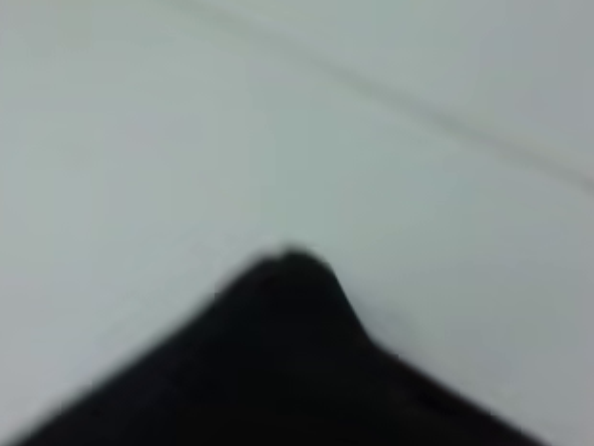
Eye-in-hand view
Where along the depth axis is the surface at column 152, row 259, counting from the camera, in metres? 0.394 metres
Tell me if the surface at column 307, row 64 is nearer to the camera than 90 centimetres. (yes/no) yes
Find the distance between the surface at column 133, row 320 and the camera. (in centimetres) 37.2 centimetres
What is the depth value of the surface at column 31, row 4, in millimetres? 539 millimetres
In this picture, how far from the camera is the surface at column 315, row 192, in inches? 16.2 inches
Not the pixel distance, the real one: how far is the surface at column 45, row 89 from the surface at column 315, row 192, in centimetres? 14.0 centimetres
